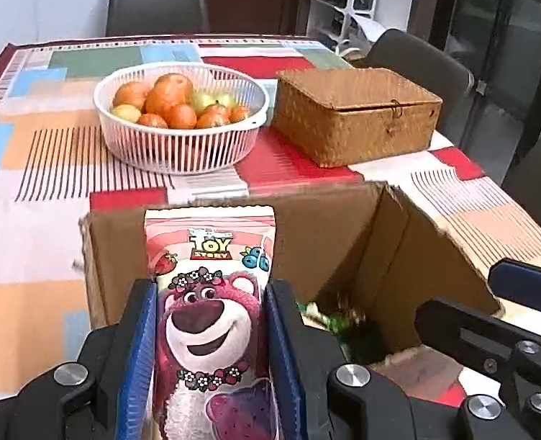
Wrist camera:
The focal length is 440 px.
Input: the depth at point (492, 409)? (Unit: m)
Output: 0.08 m
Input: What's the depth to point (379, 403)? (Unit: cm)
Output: 8 cm
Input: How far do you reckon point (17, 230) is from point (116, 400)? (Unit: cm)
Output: 45 cm
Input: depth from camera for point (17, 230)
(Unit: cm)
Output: 45 cm
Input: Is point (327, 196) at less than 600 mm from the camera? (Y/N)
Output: Y
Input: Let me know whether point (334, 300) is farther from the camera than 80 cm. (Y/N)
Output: N
